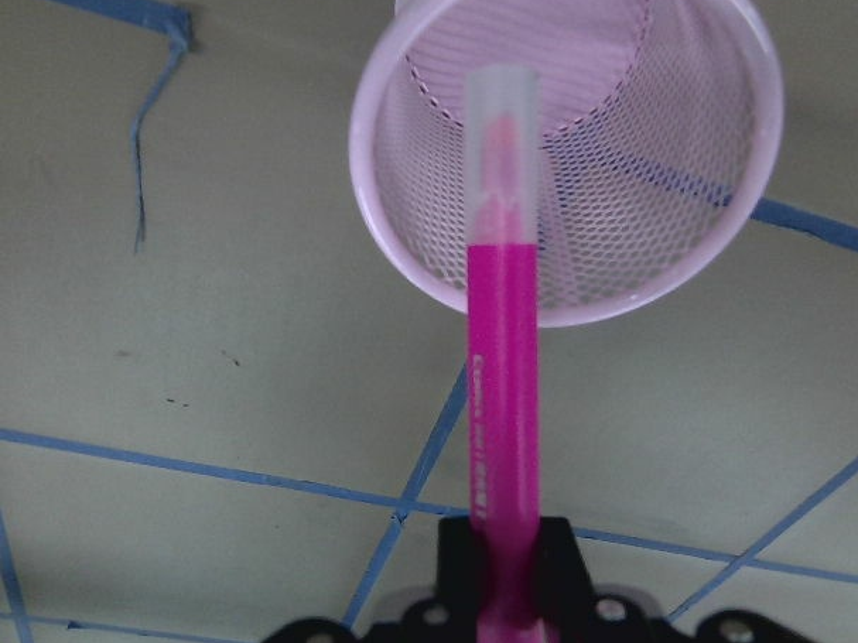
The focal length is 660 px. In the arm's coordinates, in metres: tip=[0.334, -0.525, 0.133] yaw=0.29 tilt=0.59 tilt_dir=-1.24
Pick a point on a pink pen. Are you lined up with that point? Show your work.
Pink pen: at (501, 102)
Going straight down, the gripper lands at: (474, 248)
Gap right in the picture ≈ 0.001 m
Gap up in the picture ≈ 0.095 m
Picture right, in the arm's axes = (cos(yaw), sin(yaw)) = (cos(0.29), sin(0.29)) = (0.958, 0.286)
Picture up, in the arm's axes = (-sin(yaw), cos(yaw)) = (-0.286, 0.958)
Move = gap right · picture right + gap up · picture up = 0.001 · (0.958, 0.286) + 0.095 · (-0.286, 0.958) = (-0.026, 0.091) m
Goal = tip + move = (0.334, -0.525) + (-0.026, 0.091) = (0.308, -0.434) m
Length of the move = √((-0.026)² + 0.091²) = 0.095 m
Lined up (within 0.02 m)? 0.095 ≥ 0.02, so no
